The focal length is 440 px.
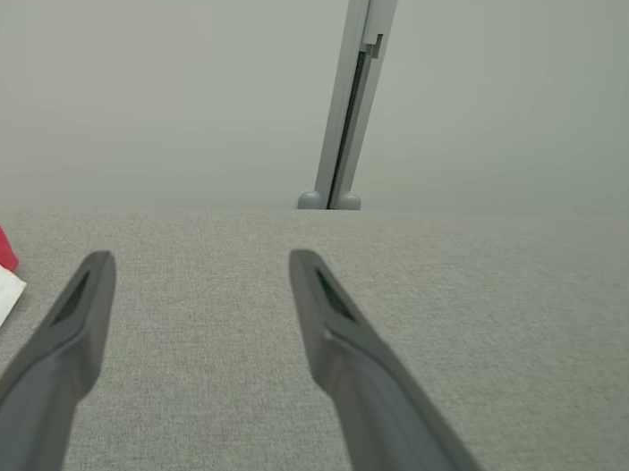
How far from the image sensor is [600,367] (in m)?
0.311

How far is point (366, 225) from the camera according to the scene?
45.1 cm

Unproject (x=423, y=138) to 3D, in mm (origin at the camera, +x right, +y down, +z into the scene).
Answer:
(180, -166, 804)

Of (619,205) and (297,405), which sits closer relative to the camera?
(297,405)

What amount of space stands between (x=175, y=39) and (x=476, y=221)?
1.548 ft

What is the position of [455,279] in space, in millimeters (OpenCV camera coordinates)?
(107, 34, 374)

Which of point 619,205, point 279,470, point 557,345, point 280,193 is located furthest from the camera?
point 619,205

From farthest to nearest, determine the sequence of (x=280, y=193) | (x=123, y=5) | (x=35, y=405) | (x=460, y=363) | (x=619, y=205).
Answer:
(x=619, y=205) > (x=280, y=193) > (x=123, y=5) > (x=460, y=363) > (x=35, y=405)

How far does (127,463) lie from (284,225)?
0.268 m

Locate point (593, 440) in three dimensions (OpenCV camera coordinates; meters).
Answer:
(0.143, 0.106, 0.260)

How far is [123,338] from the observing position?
0.833ft

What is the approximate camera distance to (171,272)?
32.2cm

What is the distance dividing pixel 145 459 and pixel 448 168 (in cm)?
75.4

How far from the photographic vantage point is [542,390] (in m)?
0.283

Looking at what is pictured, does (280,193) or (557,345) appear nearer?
(557,345)

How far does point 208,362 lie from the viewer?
0.251 metres

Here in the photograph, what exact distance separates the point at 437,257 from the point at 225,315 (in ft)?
0.657

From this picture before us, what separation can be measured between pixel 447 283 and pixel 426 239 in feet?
0.261

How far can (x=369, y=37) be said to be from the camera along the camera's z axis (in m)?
0.699

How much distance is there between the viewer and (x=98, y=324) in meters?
0.079

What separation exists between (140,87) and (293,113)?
24.9cm

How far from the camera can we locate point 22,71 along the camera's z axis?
22.89 inches

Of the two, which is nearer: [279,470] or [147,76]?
[279,470]
